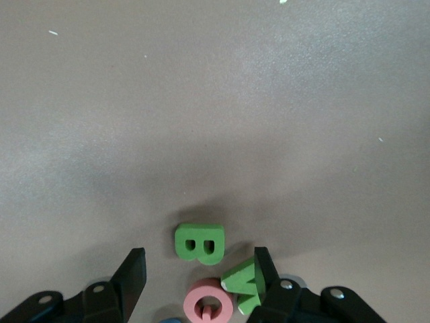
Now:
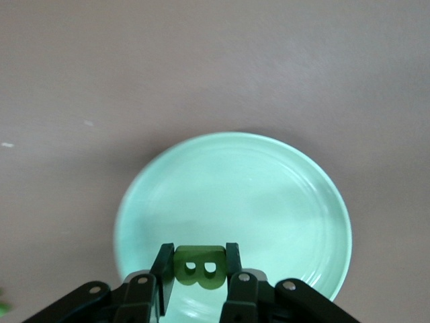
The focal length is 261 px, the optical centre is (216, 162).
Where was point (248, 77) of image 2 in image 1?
out of view
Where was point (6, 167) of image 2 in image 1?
[281, 42]
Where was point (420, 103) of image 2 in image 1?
out of view
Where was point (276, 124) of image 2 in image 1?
out of view
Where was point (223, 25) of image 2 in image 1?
out of view
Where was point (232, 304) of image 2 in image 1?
on the gripper
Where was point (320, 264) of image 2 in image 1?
out of view
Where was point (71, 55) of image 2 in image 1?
out of view
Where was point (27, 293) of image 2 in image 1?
[313, 253]
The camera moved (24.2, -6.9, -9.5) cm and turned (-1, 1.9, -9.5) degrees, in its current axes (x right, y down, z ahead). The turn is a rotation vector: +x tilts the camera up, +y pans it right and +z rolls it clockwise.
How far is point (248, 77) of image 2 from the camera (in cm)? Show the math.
Same point in image 1: out of view, so can't triangulate
Estimated depth ≈ 22.0 cm
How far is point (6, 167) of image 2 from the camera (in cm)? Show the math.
Same point in image 1: (281, 42)
Lens distortion: small
Without the rotation = (281, 42) rotated by (1, -1.9, 9.5) degrees = (292, 49)
Disparity in x = 292 − 6 = 286 px
Pixels from centre = 292 − 216 = 76 px
Depth = (focal length × move right − pixels from centre × move ahead) / disparity = (261 × 24.2 − 76 × (-9.5)) / 286 = (6316.2 − (-722)) / 286 = 7038.2 / 286 = 24.6 cm
